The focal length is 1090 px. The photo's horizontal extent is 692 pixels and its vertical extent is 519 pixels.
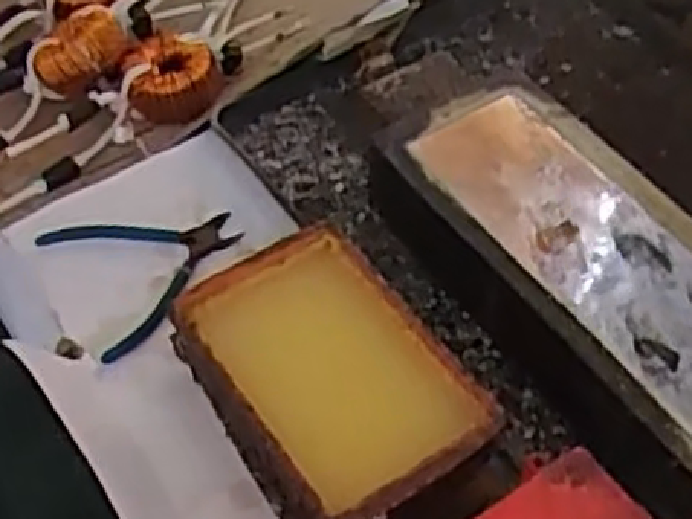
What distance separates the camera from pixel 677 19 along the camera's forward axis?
1021 millimetres

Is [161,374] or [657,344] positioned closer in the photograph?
[657,344]

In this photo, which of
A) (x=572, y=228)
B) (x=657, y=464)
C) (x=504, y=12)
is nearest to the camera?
(x=657, y=464)

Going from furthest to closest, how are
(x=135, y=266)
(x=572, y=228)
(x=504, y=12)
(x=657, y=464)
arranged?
(x=504, y=12)
(x=135, y=266)
(x=572, y=228)
(x=657, y=464)

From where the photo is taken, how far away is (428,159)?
2.519 ft

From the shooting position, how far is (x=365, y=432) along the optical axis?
0.69 meters

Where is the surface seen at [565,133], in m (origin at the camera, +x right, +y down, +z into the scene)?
(0.162, -0.093, 0.798)

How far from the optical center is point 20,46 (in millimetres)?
978

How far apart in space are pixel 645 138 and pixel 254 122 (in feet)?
1.05

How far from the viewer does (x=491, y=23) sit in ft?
3.26

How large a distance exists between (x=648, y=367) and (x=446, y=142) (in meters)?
0.22

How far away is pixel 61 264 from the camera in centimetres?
82.3

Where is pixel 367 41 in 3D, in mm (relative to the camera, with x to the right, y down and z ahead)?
(18, -184, 920)

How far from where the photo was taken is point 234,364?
28.75 inches

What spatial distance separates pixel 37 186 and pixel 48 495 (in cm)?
57.9

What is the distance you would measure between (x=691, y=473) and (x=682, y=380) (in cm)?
6.1

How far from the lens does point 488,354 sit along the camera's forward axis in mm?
768

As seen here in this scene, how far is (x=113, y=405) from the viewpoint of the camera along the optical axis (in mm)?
744

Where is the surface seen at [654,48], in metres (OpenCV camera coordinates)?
(0.277, -0.190, 0.971)

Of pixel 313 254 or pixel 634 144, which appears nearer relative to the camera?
pixel 313 254

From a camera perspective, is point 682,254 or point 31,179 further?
point 31,179

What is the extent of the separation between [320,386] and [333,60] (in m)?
0.33

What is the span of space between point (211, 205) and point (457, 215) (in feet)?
0.68
